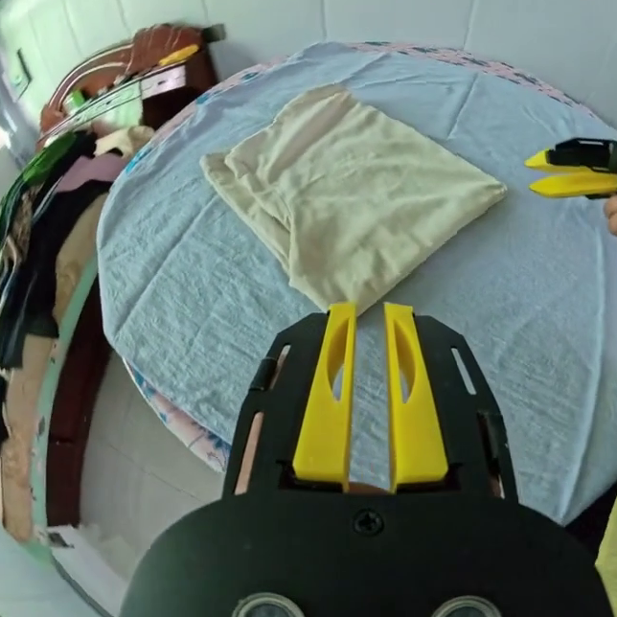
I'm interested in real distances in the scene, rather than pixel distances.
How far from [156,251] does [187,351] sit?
217mm

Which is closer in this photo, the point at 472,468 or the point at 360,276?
the point at 472,468

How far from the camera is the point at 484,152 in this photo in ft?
1.40

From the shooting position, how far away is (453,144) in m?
0.45

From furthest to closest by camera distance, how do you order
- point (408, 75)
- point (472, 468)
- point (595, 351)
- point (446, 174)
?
1. point (408, 75)
2. point (446, 174)
3. point (595, 351)
4. point (472, 468)

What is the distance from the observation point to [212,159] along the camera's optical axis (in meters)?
0.50

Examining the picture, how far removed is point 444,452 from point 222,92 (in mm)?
1018

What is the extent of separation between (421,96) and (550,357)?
73.4cm

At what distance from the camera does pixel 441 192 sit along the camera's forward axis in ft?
1.25

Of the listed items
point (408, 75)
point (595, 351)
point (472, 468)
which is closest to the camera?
point (472, 468)

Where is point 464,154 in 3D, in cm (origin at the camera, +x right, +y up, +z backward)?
(29.8, 31.7, -43.0)

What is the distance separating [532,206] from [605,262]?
0.18 m

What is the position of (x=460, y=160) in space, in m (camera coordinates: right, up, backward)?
(0.274, 0.286, -0.410)

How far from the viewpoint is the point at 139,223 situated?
518mm

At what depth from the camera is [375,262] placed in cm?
34.3

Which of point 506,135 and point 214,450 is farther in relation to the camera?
point 506,135

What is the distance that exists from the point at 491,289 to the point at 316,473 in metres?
0.36

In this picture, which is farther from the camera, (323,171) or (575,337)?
(323,171)

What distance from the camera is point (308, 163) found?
0.47m

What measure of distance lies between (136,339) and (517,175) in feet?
2.44

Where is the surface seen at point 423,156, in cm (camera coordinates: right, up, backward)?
(20.4, 28.9, -42.7)

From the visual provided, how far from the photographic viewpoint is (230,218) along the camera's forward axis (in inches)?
18.06

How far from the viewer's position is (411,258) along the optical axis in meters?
0.34
